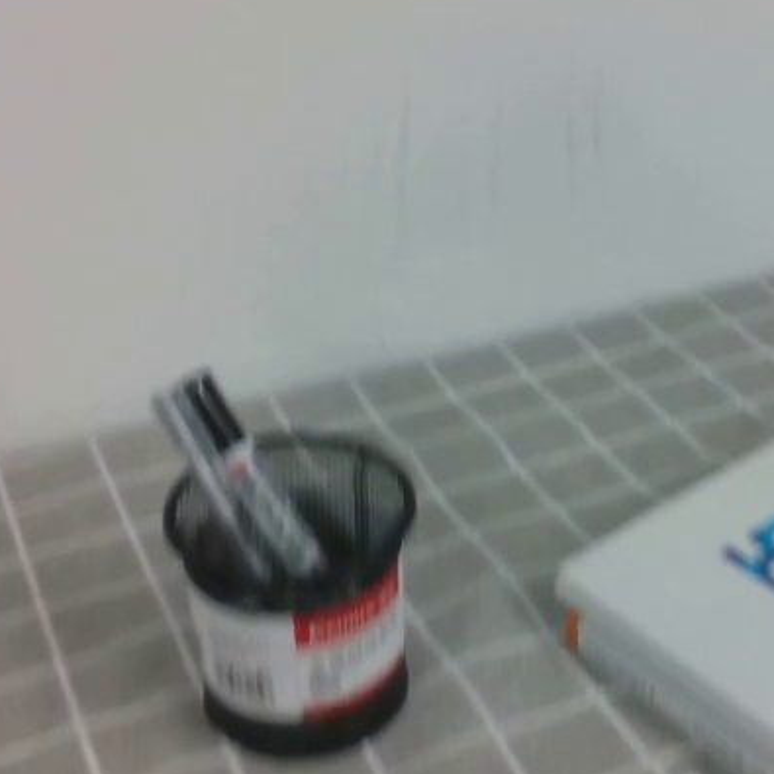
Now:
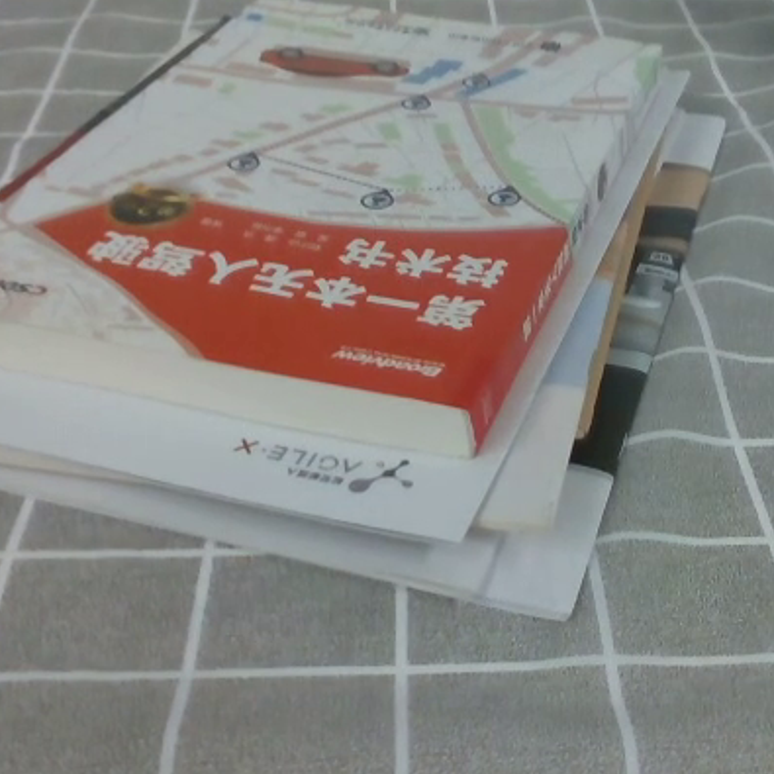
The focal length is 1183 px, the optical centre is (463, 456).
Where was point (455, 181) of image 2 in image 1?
out of view
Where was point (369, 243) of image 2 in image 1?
out of view
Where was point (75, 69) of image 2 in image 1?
out of view
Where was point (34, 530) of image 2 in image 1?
out of view
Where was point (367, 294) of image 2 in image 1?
out of view
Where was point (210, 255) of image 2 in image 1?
out of view
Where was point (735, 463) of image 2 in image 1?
out of view
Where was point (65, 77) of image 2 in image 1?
out of view
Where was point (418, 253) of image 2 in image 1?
out of view
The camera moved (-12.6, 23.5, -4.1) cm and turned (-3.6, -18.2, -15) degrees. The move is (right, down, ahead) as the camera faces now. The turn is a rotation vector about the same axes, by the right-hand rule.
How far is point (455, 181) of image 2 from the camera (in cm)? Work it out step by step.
In image 1: out of view, so can't triangulate
Depth by eye ≈ 38.5 cm
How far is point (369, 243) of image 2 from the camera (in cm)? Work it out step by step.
In image 1: out of view, so can't triangulate
Depth by eye ≈ 35.6 cm
